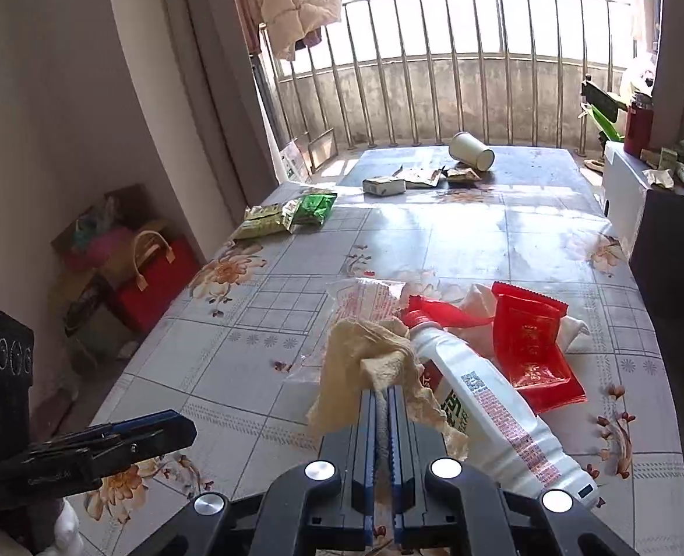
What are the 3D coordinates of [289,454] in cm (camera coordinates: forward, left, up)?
(25.9, 4.4, -13.8)

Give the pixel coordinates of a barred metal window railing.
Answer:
(440, 67)

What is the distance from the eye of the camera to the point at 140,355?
0.396m

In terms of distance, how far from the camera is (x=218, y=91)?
1104 millimetres

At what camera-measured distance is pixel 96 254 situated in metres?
1.022

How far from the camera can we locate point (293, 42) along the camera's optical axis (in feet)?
4.752

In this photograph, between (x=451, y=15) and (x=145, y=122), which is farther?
(x=451, y=15)

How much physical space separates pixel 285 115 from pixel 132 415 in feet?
7.701

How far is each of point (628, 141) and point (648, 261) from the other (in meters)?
0.353

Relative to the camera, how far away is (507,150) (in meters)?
0.762

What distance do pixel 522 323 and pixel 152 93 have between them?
3.991 feet

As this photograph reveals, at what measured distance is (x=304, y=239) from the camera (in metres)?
0.518

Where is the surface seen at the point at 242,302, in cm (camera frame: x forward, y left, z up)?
(43.3, 12.3, -2.8)

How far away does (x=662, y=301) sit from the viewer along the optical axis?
71.9cm

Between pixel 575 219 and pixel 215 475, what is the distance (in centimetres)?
52.3

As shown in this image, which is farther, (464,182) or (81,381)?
(81,381)

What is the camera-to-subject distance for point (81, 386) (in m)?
1.084

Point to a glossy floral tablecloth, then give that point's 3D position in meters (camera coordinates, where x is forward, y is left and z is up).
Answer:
[278,301], at (0.416, 0.075, -0.027)

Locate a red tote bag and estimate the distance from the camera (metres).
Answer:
[155,284], 1.118 metres

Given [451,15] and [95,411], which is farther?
[451,15]
